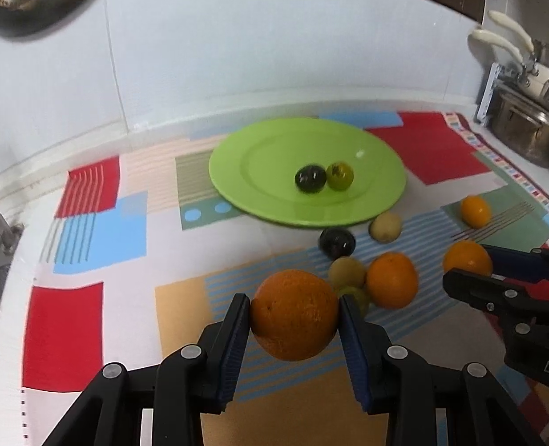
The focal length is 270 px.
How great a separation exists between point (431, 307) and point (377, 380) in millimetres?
145

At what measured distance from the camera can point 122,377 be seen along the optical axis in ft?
0.20

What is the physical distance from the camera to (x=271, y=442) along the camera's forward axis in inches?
4.70

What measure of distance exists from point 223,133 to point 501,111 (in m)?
0.58

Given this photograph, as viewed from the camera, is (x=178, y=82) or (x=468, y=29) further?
(x=468, y=29)

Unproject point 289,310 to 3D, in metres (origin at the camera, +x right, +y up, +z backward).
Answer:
(0.005, -0.033, -0.101)

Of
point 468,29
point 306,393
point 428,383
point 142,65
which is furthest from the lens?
point 468,29

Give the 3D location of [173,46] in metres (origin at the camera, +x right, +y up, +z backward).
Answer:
(-0.130, 0.221, -0.274)

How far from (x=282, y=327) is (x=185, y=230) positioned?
17.1 cm

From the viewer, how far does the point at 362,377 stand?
7.1 centimetres

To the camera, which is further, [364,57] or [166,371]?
[364,57]

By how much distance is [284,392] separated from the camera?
142 mm

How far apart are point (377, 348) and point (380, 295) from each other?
9.4 cm

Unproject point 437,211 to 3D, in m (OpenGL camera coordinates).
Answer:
(0.176, 0.014, -0.259)

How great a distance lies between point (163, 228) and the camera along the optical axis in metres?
0.25

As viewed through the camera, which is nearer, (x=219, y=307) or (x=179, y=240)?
(x=219, y=307)

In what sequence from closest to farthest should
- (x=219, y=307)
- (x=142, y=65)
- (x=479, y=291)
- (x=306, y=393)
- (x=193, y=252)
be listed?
(x=479, y=291) → (x=306, y=393) → (x=219, y=307) → (x=193, y=252) → (x=142, y=65)

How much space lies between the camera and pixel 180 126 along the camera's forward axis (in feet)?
1.11

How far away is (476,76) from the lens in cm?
42.9

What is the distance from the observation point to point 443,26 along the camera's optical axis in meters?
0.34

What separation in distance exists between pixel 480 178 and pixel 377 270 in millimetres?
289

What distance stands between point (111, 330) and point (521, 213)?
0.48 metres

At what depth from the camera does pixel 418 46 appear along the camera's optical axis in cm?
35.9
